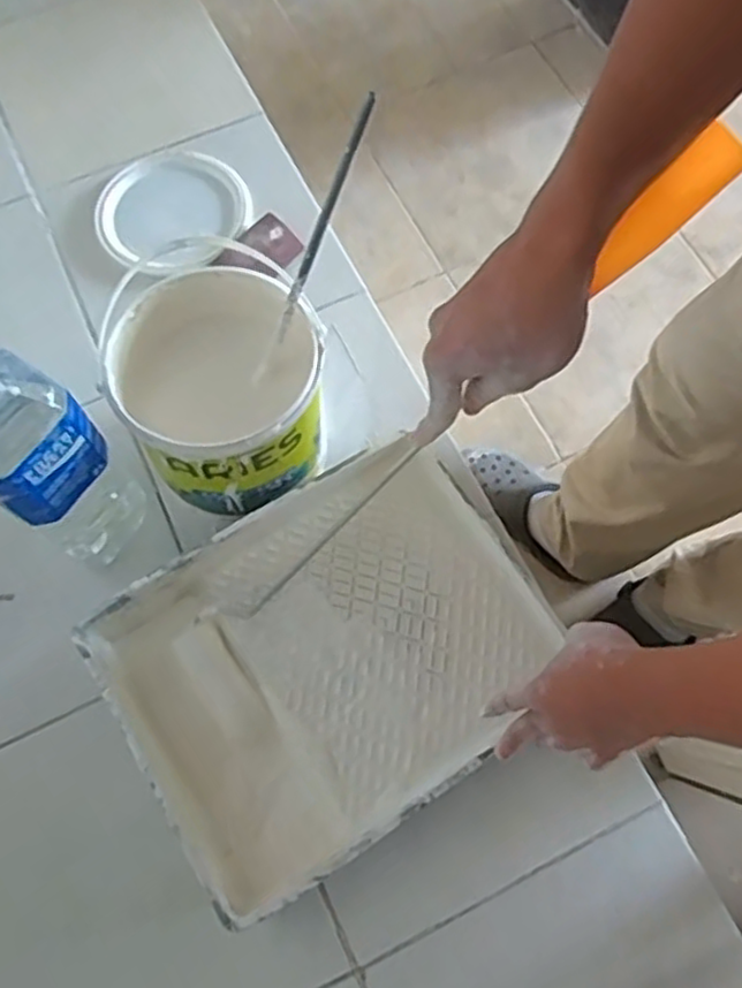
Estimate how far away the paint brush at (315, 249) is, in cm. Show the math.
Edge pixels: (374, 93), (260, 379)
True size parallel to the image plane ≈ 25.0 cm
Apparent size = sqrt((374 - 260)^2 + (379 - 93)^2) = 308 px
Focal length ≈ 790 px
Depth = focal length * true size / apparent size = 790 * 25.0 / 308 = 64.1 cm
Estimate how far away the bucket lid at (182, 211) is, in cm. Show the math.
Edge pixels: (94, 227), (246, 185)
True size parallel to the image plane ≈ 18.8 cm
Apparent size = sqrt((246 - 94)^2 + (227 - 185)^2) = 158 px
Depth = focal length * true size / apparent size = 790 * 18.8 / 158 = 94.0 cm
